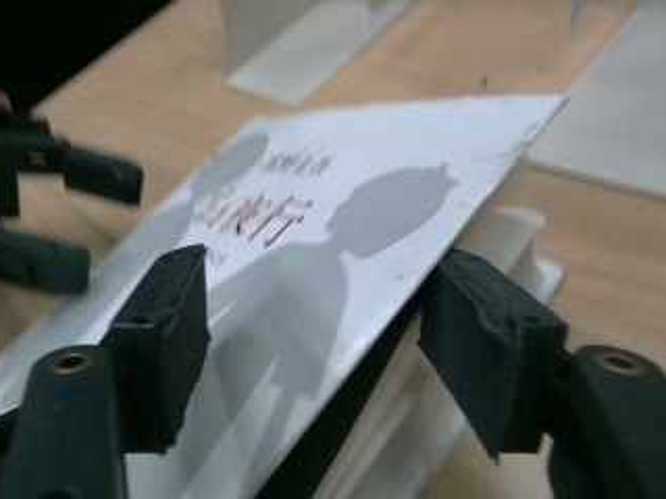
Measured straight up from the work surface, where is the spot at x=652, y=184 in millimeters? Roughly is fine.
It's 0 mm up.
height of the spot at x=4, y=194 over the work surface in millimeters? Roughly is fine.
Its height is 61 mm.
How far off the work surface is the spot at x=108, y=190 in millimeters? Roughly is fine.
It's 43 mm up.
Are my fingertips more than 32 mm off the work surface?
Yes
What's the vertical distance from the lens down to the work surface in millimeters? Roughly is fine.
It's 155 mm up.
